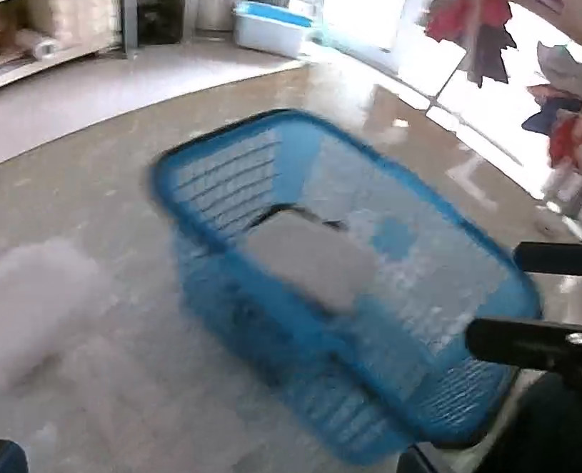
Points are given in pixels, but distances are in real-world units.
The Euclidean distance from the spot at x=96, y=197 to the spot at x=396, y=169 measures 30 cm.
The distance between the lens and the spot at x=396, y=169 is 33 cm.
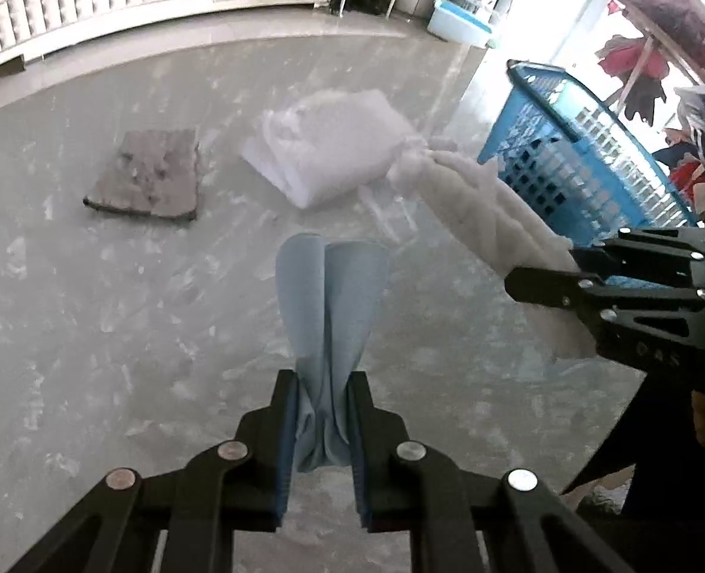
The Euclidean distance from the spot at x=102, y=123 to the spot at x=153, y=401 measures 25 cm.
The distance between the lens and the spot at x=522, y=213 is 16 cm.
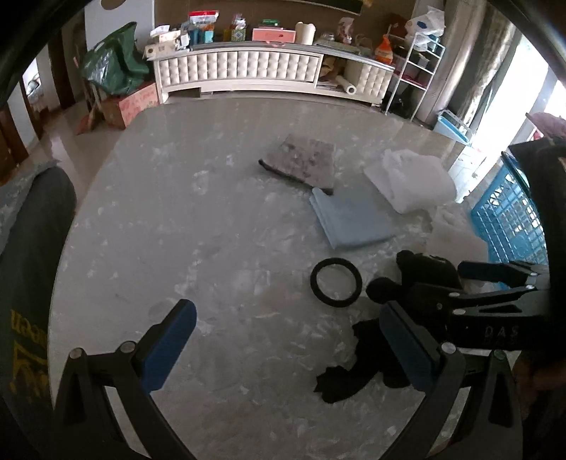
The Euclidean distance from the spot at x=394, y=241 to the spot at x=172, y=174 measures 26 cm.
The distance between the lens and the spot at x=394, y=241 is 21 cm.
